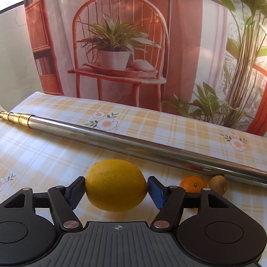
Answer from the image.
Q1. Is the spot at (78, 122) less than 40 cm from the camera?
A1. Yes

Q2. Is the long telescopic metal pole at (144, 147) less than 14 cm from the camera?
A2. No

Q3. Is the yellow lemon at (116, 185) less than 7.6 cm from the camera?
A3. No

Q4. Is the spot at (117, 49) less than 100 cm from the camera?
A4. Yes

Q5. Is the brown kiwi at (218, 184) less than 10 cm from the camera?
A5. No

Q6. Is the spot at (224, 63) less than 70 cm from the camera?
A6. Yes

